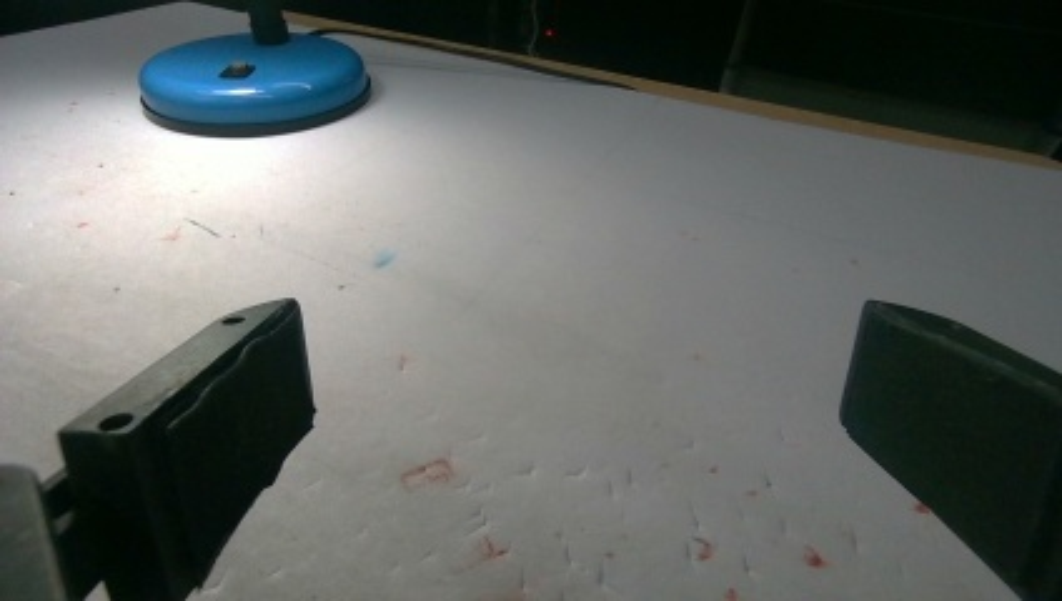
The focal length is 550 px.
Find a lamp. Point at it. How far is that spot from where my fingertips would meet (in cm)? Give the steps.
Where the fingertips would meet: at (573, 331), depth ≈ 11.2 cm
Lamp: at (266, 81), depth ≈ 32.1 cm
Ahead = object depth - fingertip depth = 32.1 - 11.2 = 20.9 cm
Right of the fingertips ≈ -16.5 cm
Down from the fingertips ≈ -13.6 cm
Total distance = √(ahead² + right² + down²) = √(20.9² + (-16.5)² + (-13.6)²) = 29.9 cm
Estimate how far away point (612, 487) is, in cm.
14.9
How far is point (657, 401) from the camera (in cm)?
17.4
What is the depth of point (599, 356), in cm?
18.9
